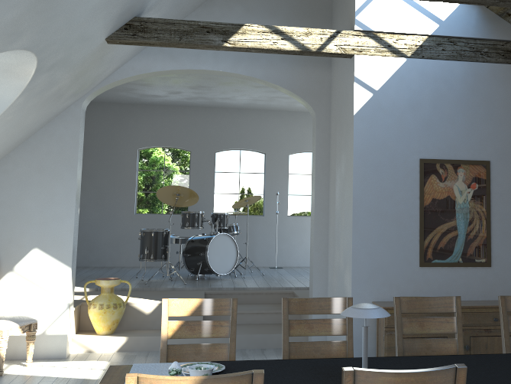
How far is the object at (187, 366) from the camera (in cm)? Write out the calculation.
Opposite edges: (181, 368), (225, 368)
True size ≈ 22.3 cm
Apparent size = 225 − 181 = 44 px
Focal length ≈ 680 px
Depth = focal length × true size ÷ apparent size = 680 × 22.3 ÷ 44 = 344.6 cm
